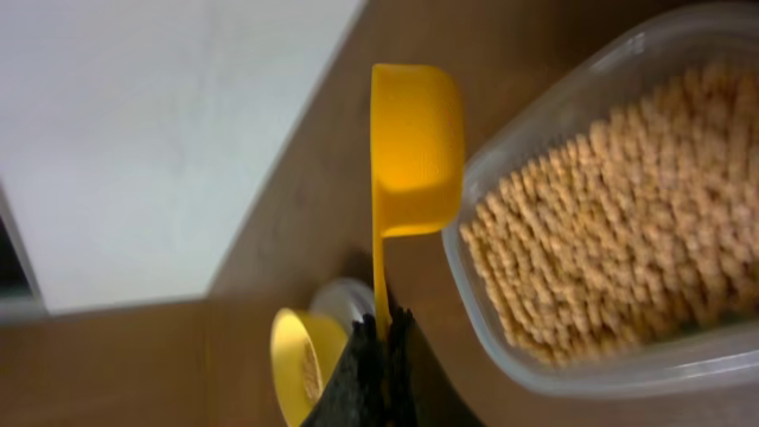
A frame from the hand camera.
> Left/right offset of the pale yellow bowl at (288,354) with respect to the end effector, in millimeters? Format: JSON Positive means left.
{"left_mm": 96}
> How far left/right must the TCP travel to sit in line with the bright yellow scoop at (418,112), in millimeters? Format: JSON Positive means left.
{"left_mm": -13}
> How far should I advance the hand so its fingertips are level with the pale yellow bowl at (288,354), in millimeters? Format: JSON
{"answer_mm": 242}
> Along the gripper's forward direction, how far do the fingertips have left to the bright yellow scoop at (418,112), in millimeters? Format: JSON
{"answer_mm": 46}
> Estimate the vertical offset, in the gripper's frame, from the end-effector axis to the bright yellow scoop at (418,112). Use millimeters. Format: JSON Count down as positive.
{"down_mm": -50}
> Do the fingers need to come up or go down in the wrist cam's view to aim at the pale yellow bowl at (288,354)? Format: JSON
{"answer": "down"}
